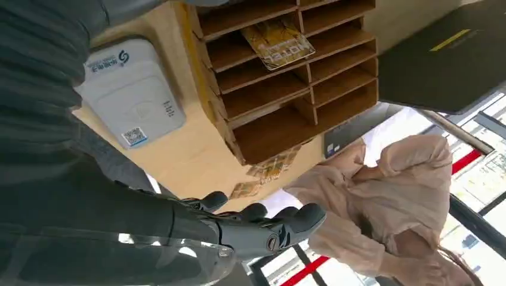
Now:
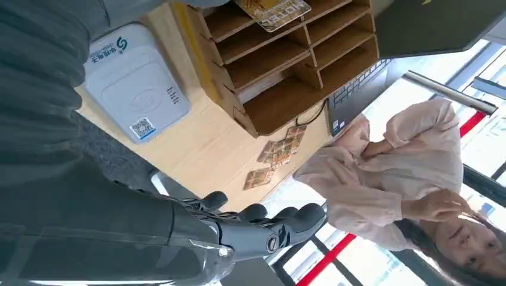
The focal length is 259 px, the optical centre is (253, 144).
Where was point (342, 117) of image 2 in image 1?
[337, 141]
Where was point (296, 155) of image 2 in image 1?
[287, 171]
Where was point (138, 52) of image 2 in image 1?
[139, 66]
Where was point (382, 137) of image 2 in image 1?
[375, 164]
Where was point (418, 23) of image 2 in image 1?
[422, 72]
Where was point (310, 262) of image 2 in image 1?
[288, 268]
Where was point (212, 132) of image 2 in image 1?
[205, 144]
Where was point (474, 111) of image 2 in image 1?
[471, 148]
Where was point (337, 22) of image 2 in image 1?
[341, 63]
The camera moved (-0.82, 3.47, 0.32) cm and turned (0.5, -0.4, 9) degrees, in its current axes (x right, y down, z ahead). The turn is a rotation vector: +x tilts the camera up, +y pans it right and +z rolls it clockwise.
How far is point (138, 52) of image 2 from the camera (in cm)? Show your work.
Same point in image 1: (139, 66)
Lens distortion: small
With the camera's turn undone = (139, 66) rotated by (-0.5, 0.4, -9) degrees = (131, 87)
Disparity in y = 87 - 52 = 35 px
Pixels from centre = 87 - 144 = -57 px
Depth = (focal length · move down - pixels from centre · move ahead) / disparity = (259 · 3.47 - (-57) · 0.32) / 35 = (898.73 - (-18.24)) / 35 = 916.97 / 35 = 26.2 cm
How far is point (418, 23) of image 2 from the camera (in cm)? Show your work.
Same point in image 1: (422, 72)
Lens distortion: small
With the camera's turn undone = (422, 72) rotated by (-0.5, 0.4, -9) degrees = (411, 48)
Disparity in y = 48 - 23 = 25 px
Pixels from centre = 48 - 144 = -96 px
Depth = (focal length · move down - pixels from centre · move ahead) / disparity = (259 · 3.47 - (-96) · 0.32) / 25 = (898.73 - (-30.72)) / 25 = 929.45 / 25 = 37.2 cm
